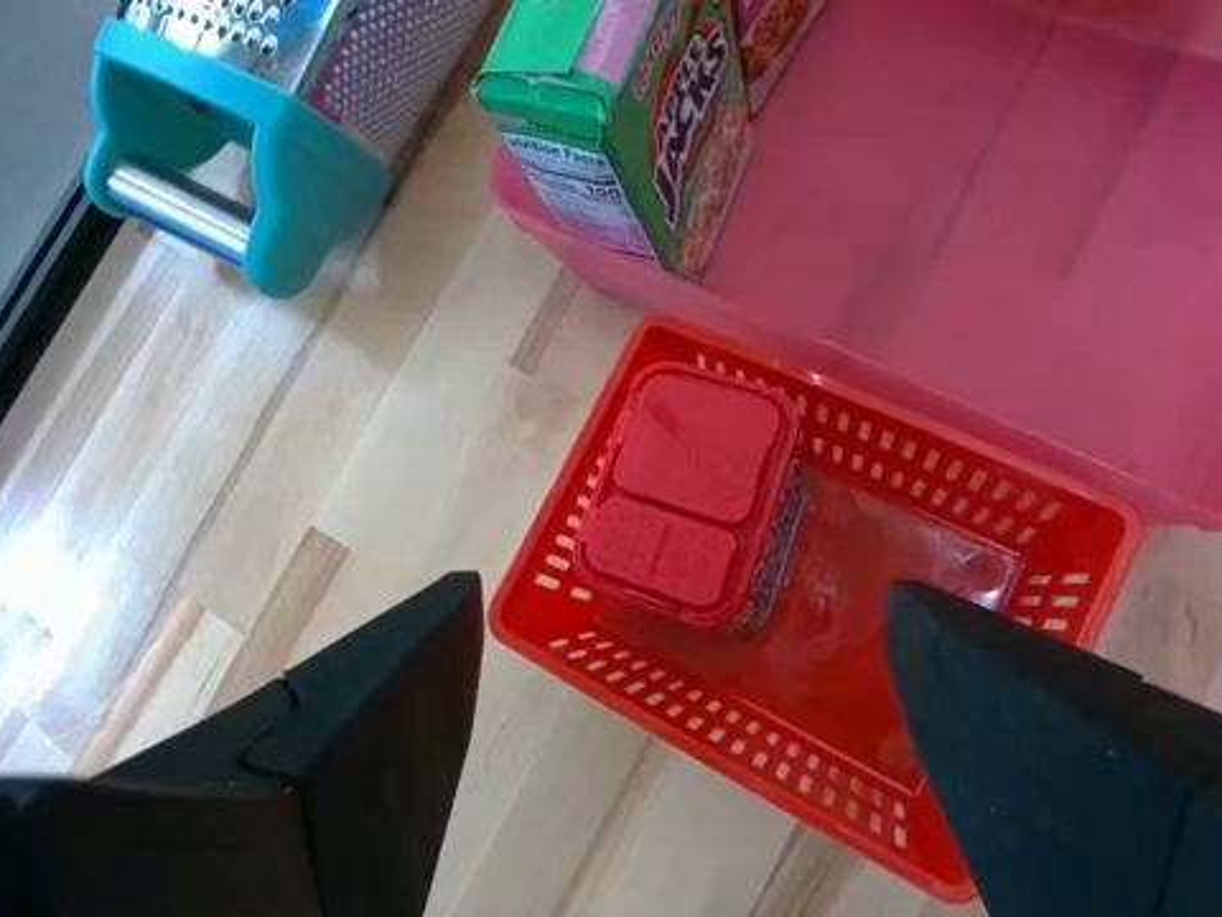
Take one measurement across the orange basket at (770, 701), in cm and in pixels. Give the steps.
True span ≈ 11.1 cm
Edge pixels: (722, 771), (895, 408)
Span in the image = √((895 − 722)² + (771 − 408)²) = 402 px
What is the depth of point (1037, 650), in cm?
8.2
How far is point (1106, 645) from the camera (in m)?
0.26
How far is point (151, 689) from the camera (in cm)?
34.2
